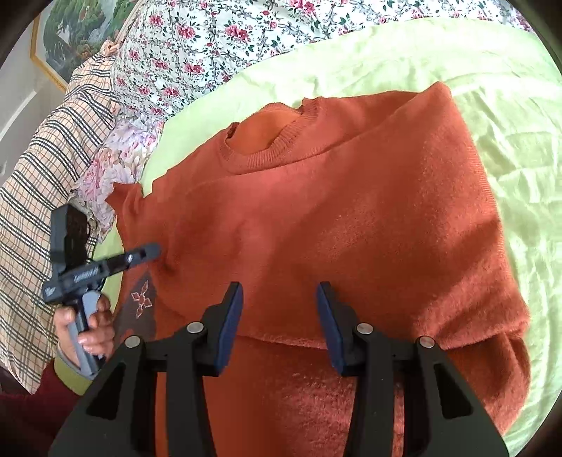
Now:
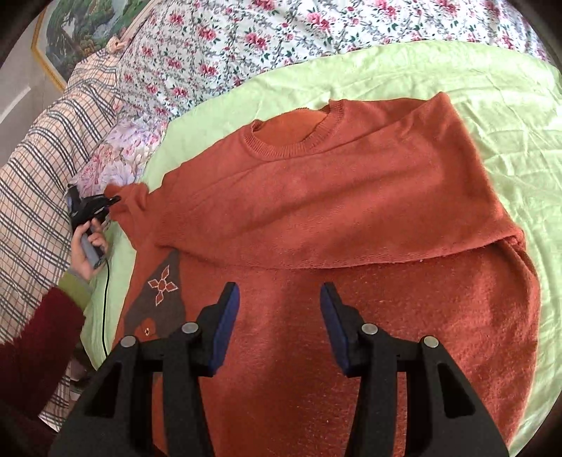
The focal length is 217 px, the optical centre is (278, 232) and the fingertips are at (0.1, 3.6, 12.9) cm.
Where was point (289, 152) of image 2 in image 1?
[255, 161]
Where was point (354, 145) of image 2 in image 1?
[328, 153]
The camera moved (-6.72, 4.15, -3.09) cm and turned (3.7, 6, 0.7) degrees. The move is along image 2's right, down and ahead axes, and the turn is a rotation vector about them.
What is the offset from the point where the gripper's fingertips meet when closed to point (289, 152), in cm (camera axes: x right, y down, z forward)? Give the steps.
In image 1: (255, 161)
Lens distortion: small
With the camera's turn undone = (255, 161) rotated by (-3.7, -6, -0.7) degrees = (232, 176)
Shift in x = 232 - 289 = -57 px
Pixels from centre = 232 - 278 = -46 px
Depth = (focal length * move right - pixels from centre * move ahead) / shift = (217 * (-6.72) - (-46) * (-3.09)) / (-57) = (-1458.24 - 142.14) / (-57) = -1600.38 / (-57) = 28.1 cm
Right of the camera ~ 1.4 cm
Down from the camera ~ -11.0 cm
Offset = (right, down, depth) - fingertips = (1.4, -11.0, 28.1) - (0.1, 3.6, 12.9) = (1.3, -14.6, 15.2) cm
Is that point where the fingertips would close? no
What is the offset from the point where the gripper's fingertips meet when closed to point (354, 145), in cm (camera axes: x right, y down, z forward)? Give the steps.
In image 1: (328, 153)
Lens distortion: too large to triangulate
Estimated depth ~ 22.4 cm
Right of the camera ~ 8.8 cm
Down from the camera ~ -10.0 cm
Offset = (right, down, depth) - fingertips = (8.8, -10.0, 22.4) - (0.1, 3.6, 12.9) = (8.7, -13.6, 9.5) cm
Is that point where the fingertips would close? no
